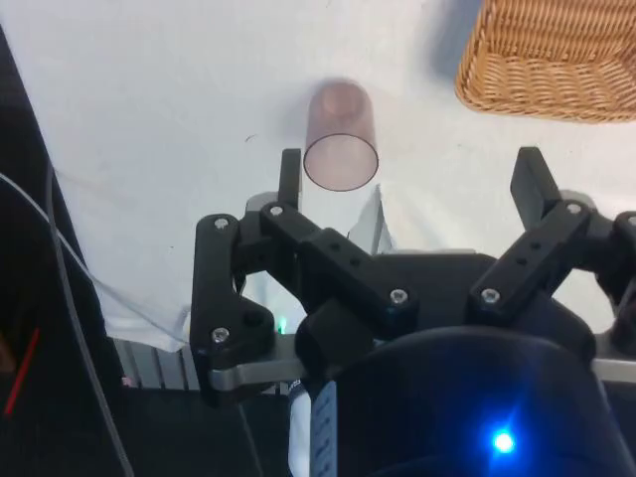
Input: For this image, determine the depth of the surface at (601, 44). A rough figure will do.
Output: roughly 22 in
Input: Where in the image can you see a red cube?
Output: not found
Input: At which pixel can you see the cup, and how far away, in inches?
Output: (342, 148), 21 in
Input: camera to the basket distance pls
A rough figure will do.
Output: roughly 22 in
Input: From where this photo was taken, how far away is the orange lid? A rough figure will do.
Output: not visible
